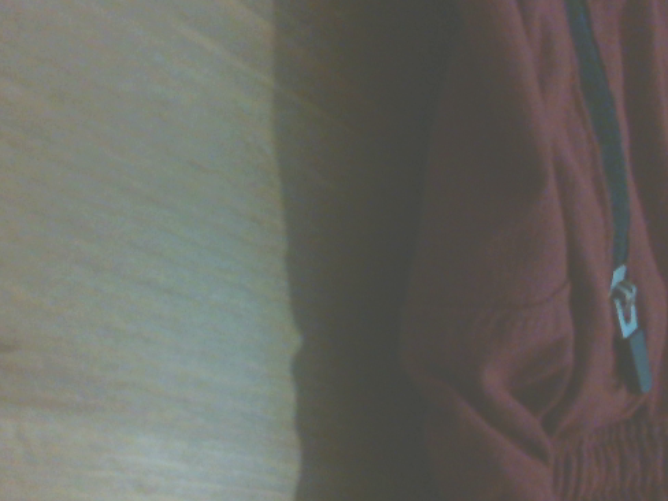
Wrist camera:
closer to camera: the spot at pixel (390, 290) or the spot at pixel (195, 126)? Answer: The spot at pixel (195, 126)
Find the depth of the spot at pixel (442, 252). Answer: 4.5 inches
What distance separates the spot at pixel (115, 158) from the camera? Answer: 3.7 inches
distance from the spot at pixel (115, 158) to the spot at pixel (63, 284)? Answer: 0.6 inches
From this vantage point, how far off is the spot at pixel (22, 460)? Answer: 3.5 inches
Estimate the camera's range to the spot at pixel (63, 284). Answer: 3.6 inches
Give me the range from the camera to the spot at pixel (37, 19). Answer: 3.4 inches
